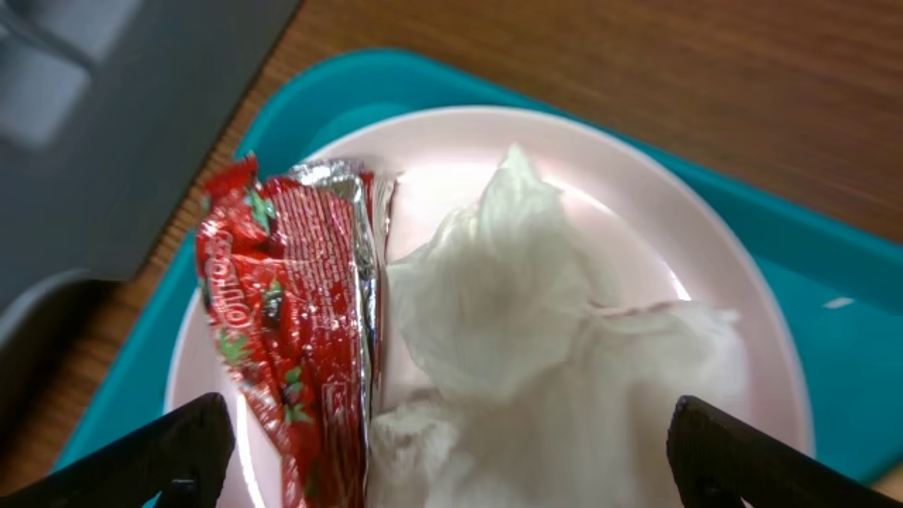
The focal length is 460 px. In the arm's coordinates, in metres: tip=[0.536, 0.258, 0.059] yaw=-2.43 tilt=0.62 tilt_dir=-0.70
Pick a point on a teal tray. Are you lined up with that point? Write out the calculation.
Teal tray: pixel (826, 263)
Going straight down, the gripper lands at: (465, 391)
Error right in the picture: about 0.111 m
Error up in the picture: about 0.039 m
Picture right, in the arm's axes = (cos(yaw), sin(yaw)) = (cos(-2.43), sin(-2.43)) = (-0.757, -0.653)
Picture up, in the arm's axes = (-sin(yaw), cos(yaw)) = (0.653, -0.757)
Move = error right * picture right + error up * picture up = 0.111 * (-0.757, -0.653) + 0.039 * (0.653, -0.757) = (-0.059, -0.102) m
Goal = tip + move = (0.536, 0.258) + (-0.059, -0.102) = (0.477, 0.156) m
Distance to move = sqrt((-0.059)^2 + (-0.102)^2) = 0.118 m
Lined up (within 0.02 m)? 0.118 >= 0.02, so no
